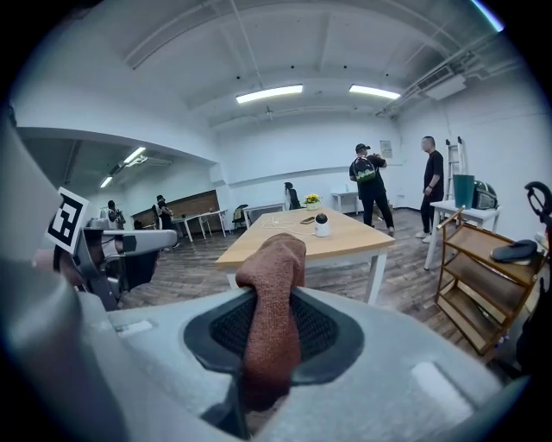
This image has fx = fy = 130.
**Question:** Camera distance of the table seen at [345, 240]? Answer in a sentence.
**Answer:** The table seen at [345, 240] is at a depth of 21.6in.

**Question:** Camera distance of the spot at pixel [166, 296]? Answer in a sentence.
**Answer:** The spot at pixel [166, 296] is at a depth of 50.3in.

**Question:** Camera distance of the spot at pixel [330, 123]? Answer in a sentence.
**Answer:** The spot at pixel [330, 123] is at a depth of 118.7in.

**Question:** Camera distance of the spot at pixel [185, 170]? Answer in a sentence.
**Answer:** The spot at pixel [185, 170] is at a depth of 142.8in.

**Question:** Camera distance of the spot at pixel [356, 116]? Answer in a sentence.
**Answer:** The spot at pixel [356, 116] is at a depth of 112.8in.

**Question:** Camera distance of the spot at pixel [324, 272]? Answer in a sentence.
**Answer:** The spot at pixel [324, 272] is at a depth of 58.0in.

